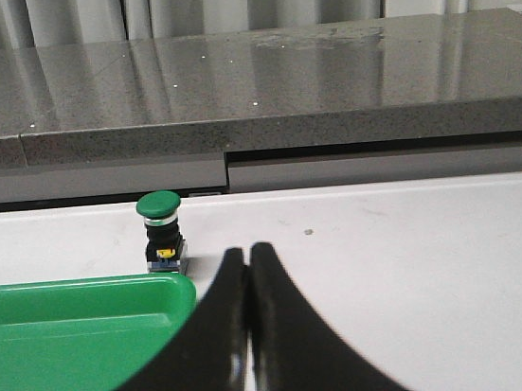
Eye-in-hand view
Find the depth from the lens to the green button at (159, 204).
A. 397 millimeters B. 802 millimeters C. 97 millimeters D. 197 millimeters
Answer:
A
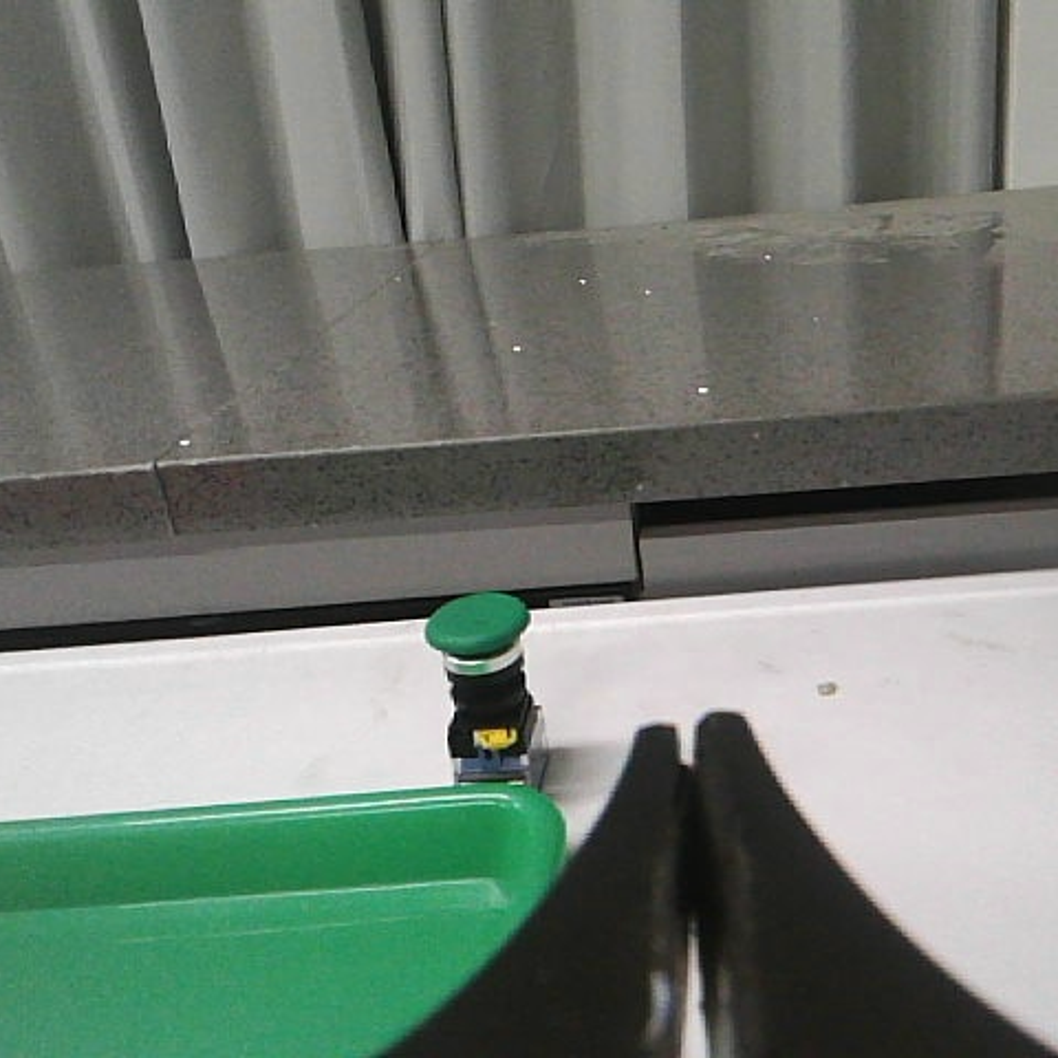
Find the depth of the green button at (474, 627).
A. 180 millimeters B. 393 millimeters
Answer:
B
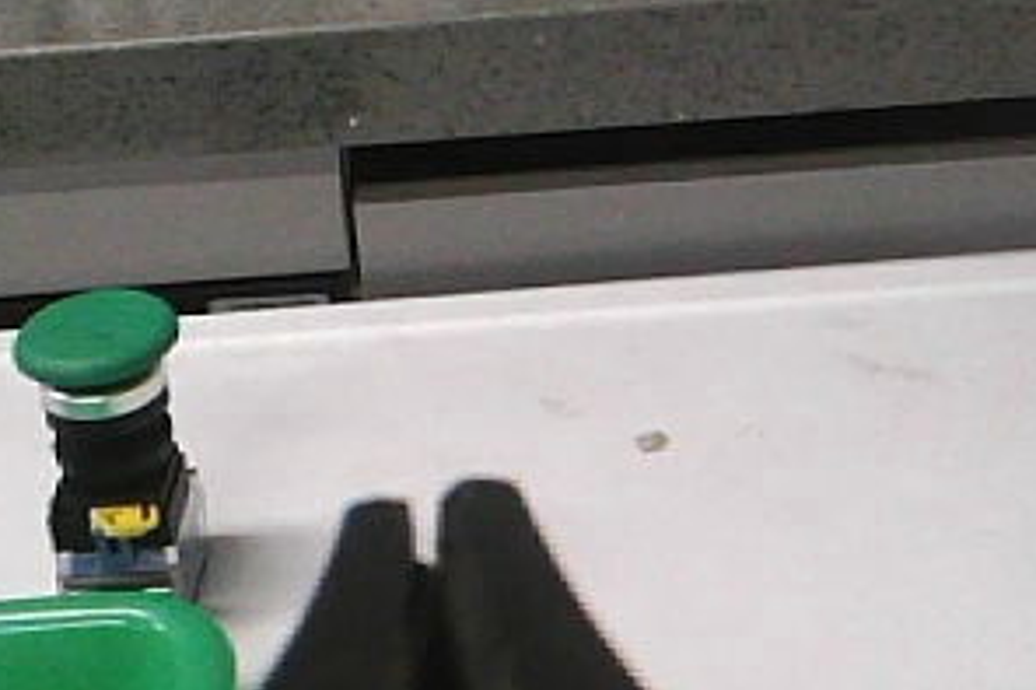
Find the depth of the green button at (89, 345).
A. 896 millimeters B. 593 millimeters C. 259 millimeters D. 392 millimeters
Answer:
D
